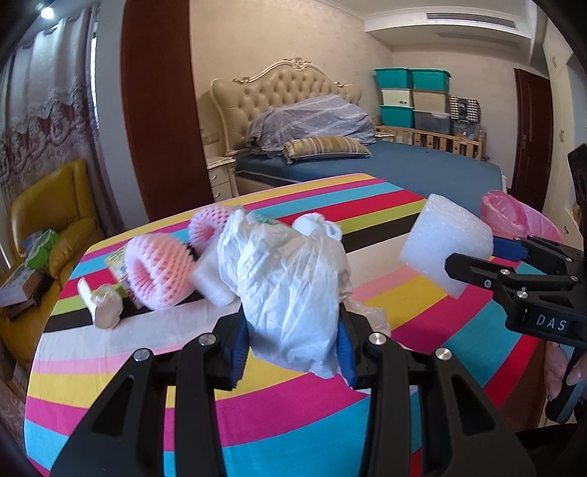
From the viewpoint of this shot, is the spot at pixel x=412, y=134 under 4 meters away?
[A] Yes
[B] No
[A]
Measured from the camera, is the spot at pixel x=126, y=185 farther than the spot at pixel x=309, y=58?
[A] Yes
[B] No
[B]
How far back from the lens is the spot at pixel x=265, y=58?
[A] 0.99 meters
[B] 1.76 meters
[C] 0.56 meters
[B]
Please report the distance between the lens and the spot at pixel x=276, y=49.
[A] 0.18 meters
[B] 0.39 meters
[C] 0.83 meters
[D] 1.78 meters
[D]
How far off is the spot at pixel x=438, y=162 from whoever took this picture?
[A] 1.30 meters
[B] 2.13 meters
[A]
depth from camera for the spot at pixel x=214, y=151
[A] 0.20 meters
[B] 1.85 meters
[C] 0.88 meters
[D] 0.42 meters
[B]
